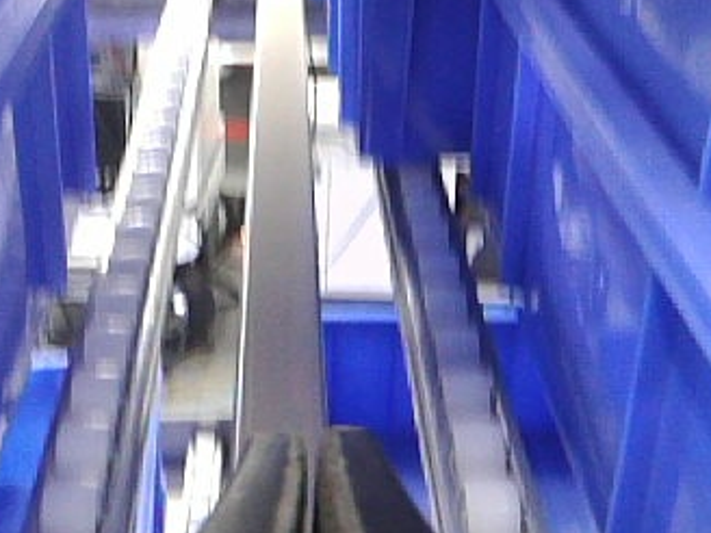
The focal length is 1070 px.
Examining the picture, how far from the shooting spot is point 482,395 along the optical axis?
20.00 inches

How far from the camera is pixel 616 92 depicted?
37.9cm

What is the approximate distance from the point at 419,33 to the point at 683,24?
301 millimetres

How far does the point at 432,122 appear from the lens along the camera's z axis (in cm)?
67.1

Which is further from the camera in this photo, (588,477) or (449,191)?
(449,191)

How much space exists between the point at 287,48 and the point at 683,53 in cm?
52.0

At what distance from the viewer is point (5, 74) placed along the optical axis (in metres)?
0.38

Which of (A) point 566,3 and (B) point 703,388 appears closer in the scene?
(B) point 703,388

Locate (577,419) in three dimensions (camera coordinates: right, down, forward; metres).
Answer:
(0.091, 0.063, 0.450)

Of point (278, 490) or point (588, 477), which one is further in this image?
point (588, 477)

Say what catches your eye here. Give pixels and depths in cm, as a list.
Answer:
- metal rail (280,235): 58.0 cm

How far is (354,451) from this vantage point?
4.46 inches

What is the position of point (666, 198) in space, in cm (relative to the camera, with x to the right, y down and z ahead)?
(8.8, -1.9, 30.9)

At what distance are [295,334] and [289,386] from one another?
0.130 ft

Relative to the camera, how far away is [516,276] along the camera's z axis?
0.55 metres

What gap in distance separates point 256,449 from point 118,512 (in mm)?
355

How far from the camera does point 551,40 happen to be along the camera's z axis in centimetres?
43.2

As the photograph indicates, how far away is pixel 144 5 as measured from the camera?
1.10 metres
